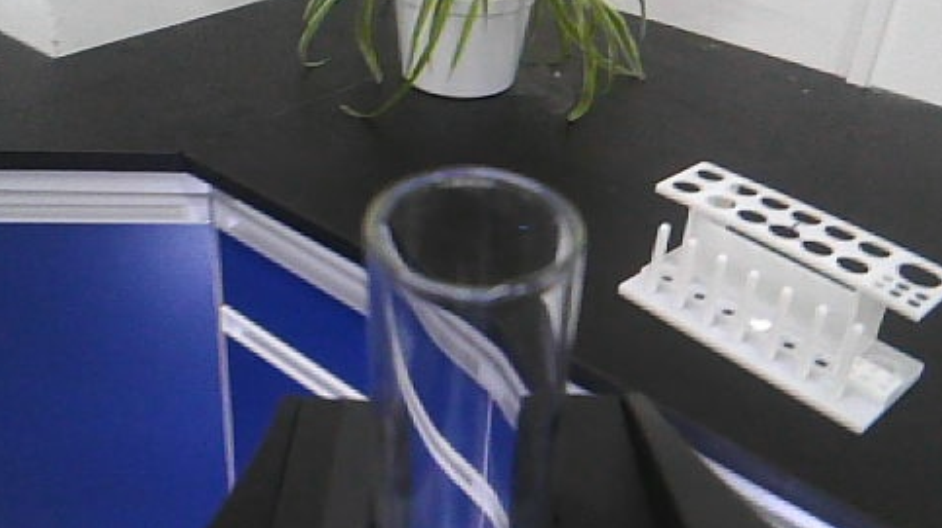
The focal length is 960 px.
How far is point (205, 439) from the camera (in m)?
1.229
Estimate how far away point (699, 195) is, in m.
0.770
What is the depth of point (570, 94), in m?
1.153
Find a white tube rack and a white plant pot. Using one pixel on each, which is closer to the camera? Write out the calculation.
White tube rack: at (783, 287), depth ≈ 73.9 cm
White plant pot: at (484, 73), depth ≈ 111.2 cm
Compare the depths: 73.9 < 111.2
Closer to the camera: white tube rack
